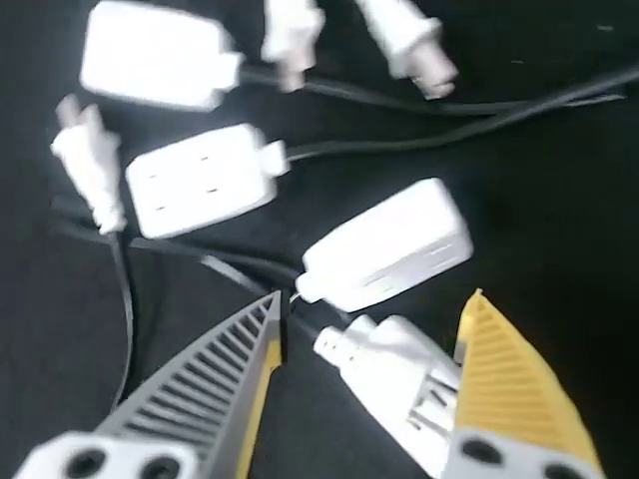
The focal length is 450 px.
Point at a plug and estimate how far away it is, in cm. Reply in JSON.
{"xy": [85, 147], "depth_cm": 17.3}
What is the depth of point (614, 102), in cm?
14.8
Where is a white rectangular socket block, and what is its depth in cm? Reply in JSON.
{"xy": [203, 180], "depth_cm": 16.4}
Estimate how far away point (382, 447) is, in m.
0.17
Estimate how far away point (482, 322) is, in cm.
10.9
